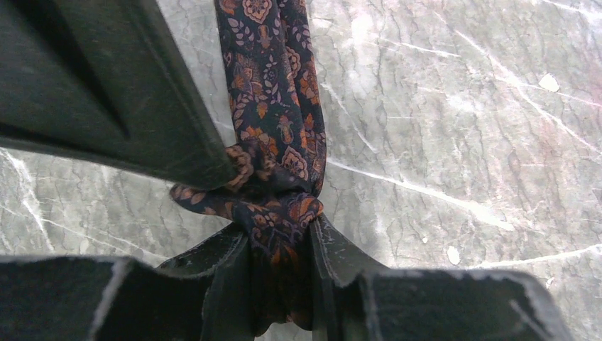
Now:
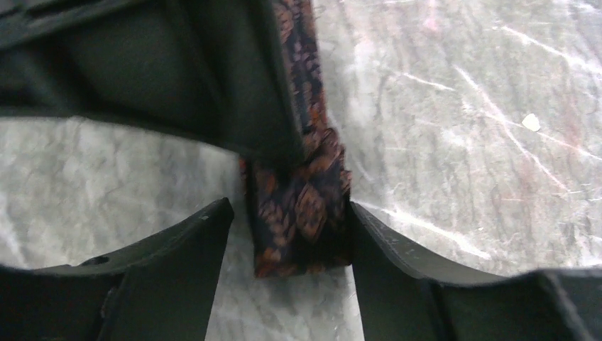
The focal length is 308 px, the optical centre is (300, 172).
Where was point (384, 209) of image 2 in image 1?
[389, 178]
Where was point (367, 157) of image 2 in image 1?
[369, 127]
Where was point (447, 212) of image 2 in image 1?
[459, 180]
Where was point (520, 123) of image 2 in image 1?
[537, 85]
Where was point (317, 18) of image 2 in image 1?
[313, 0]
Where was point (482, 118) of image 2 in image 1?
[492, 81]
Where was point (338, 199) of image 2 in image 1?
moved
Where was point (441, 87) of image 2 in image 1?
[445, 53]
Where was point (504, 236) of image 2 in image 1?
[527, 205]
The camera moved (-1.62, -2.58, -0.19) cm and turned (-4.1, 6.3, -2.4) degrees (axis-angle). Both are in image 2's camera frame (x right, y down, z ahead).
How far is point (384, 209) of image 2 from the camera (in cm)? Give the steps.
Same point in image 1: (389, 178)
Lens distortion: small
With the camera's turn undone = (389, 178) rotated by (4.1, -6.3, 2.4) degrees = (353, 159)
Shift in y = 159 - 209 = -50 px
Pixels from centre = 159 - 172 = -13 px
Depth = (focal length × move down - pixels from centre × move ahead) / shift = (308 × (-2.58) - (-13) × (-0.19)) / (-50) = (-794.64 - 2.47) / (-50) = -797.11 / (-50) = 15.9 cm
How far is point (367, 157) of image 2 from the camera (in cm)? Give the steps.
Same point in image 1: (369, 127)
Lens distortion: small
With the camera's turn undone = (369, 127) rotated by (4.1, -6.3, 2.4) degrees = (337, 107)
Shift in y = 107 - 157 = -50 px
Pixels from centre = 107 - 172 = -65 px
Depth = (focal length × move down - pixels from centre × move ahead) / shift = (308 × (-2.58) - (-65) × (-0.19)) / (-50) = (-794.64 - 12.35) / (-50) = -806.99 / (-50) = 16.1 cm
